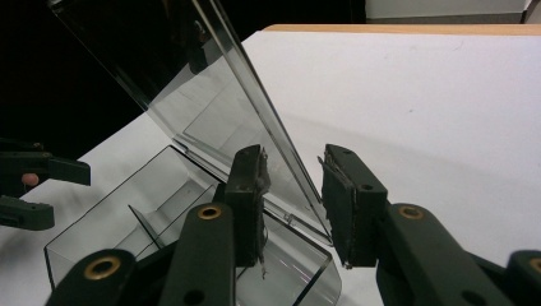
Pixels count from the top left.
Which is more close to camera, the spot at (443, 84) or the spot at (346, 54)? spot at (443, 84)
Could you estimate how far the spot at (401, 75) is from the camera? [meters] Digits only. 0.278
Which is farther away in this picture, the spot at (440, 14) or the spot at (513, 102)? spot at (440, 14)
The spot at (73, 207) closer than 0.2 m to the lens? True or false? False.
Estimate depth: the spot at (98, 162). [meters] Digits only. 0.373
